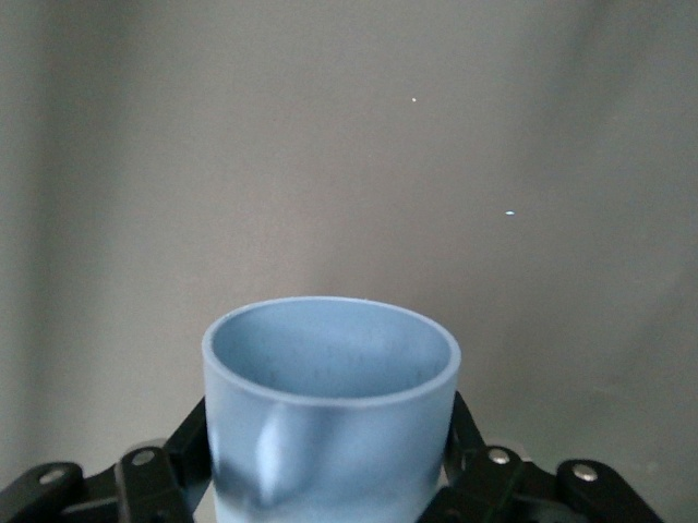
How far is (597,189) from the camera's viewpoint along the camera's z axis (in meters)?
0.444

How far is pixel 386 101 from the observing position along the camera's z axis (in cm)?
43.5

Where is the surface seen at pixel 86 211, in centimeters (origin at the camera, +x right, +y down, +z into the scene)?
(-33.1, -6.4, 52.2)

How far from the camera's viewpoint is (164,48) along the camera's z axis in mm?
439

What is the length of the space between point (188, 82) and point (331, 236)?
228mm

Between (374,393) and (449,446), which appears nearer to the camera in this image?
(449,446)

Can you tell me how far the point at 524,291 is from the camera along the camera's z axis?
19.54 inches

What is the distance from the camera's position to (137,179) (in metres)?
0.498

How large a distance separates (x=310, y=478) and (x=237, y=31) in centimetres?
44.4

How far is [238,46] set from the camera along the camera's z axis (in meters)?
0.431

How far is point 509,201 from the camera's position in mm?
459

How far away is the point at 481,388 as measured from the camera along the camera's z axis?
55.2cm

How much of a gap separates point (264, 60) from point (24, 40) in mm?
266

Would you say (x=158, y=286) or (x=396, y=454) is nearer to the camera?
(x=396, y=454)

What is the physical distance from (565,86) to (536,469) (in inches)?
16.11

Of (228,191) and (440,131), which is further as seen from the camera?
(228,191)

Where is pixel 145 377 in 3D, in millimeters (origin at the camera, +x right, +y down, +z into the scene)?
(-303, 168, 614)

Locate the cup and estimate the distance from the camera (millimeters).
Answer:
(331, 420), 106 millimeters
